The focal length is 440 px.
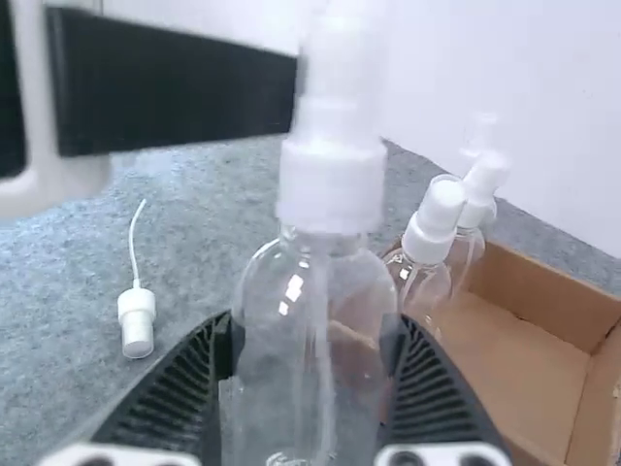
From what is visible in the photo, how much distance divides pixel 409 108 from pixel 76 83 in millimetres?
516

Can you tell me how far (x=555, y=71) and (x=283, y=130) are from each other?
413 millimetres

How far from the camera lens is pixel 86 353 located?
26.8 centimetres

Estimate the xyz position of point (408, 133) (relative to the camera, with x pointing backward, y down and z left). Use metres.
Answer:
(-0.554, -0.127, -0.111)

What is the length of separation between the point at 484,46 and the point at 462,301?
0.894ft

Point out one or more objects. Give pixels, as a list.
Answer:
- clear plastic bottle (316, 291)

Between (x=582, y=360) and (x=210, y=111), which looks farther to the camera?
(x=582, y=360)

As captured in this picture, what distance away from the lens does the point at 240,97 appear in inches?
3.36

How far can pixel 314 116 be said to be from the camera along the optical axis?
8.9 cm

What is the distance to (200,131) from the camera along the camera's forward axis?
3.20 inches

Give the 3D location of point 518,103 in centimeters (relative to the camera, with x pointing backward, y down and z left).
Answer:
(-44.7, -13.3, -20.2)

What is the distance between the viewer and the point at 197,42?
0.244ft

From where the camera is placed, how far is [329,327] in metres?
0.106

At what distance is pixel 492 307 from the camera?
0.346 m

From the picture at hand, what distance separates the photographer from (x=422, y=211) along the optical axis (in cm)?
19.9

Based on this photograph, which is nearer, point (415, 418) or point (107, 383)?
point (415, 418)

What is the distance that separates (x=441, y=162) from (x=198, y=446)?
19.69 inches

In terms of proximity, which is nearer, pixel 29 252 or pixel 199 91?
pixel 199 91
